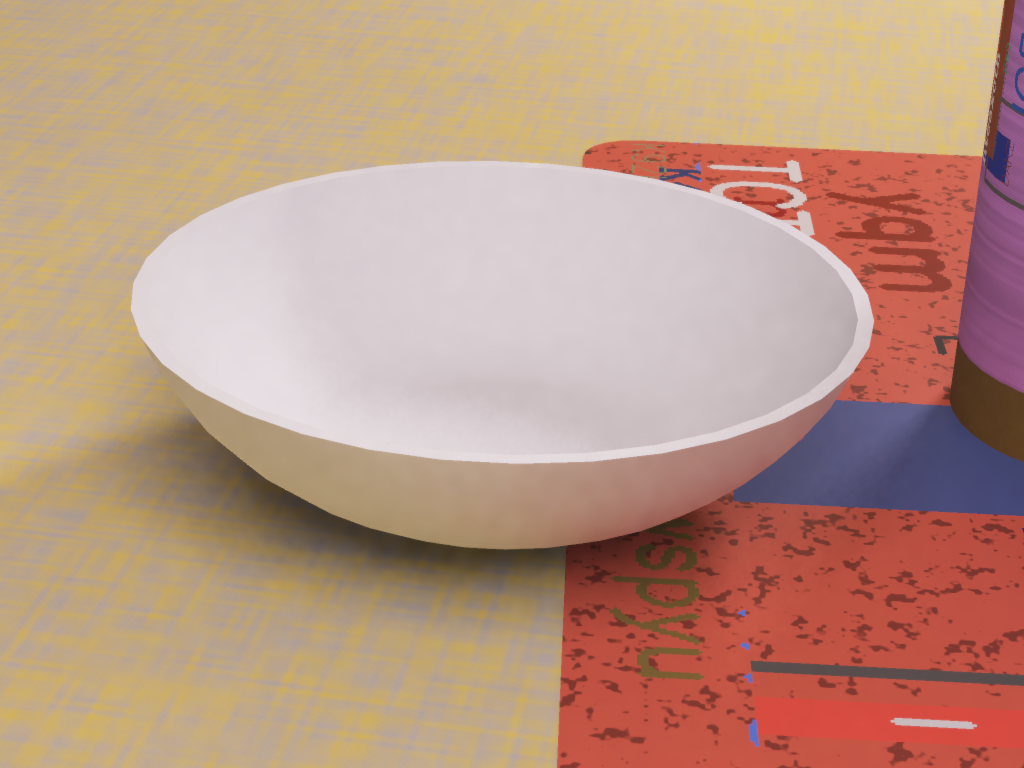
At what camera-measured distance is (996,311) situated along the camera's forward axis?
1.401 ft

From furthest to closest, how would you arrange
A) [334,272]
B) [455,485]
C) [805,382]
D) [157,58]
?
1. [157,58]
2. [334,272]
3. [805,382]
4. [455,485]

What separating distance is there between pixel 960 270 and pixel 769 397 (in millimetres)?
123

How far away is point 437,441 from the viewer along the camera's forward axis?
0.422 m

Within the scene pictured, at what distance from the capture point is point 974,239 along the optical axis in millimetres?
435

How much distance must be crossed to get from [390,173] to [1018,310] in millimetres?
138

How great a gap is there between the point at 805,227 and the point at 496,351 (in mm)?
122

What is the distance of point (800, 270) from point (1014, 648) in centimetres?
9.8

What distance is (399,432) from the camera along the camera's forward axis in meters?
0.425

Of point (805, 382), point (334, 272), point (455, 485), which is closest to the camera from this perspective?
point (455, 485)

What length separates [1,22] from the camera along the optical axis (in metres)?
0.681

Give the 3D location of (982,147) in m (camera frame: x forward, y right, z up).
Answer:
(0.604, 0.135, 0.068)

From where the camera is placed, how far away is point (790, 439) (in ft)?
1.219

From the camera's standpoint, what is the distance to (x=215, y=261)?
1.418 ft

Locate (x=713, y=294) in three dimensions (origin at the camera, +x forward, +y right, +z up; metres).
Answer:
(0.448, 0.043, 0.019)

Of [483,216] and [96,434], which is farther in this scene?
[483,216]

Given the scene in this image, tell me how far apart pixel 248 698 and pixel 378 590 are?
0.040 meters

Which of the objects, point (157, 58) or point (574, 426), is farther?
point (157, 58)

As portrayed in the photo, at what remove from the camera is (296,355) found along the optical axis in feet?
1.439

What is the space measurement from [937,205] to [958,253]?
0.109 feet

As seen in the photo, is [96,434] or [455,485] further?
[96,434]

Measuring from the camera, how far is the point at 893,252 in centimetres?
53.0

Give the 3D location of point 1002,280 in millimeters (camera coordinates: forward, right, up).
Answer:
(424, 98, 21)
